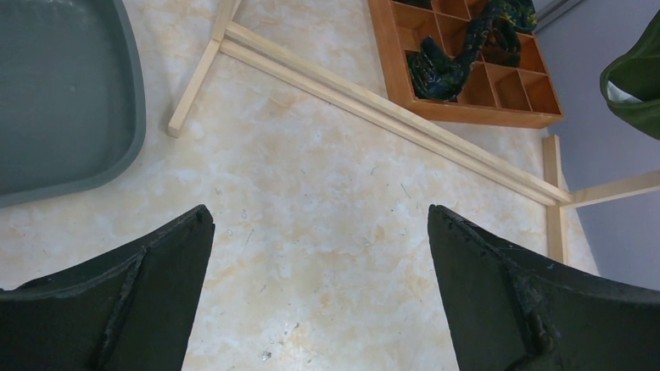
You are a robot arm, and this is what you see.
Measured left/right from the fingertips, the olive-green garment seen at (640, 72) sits 31 cm to the right.
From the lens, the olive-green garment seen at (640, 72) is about 35 cm away.
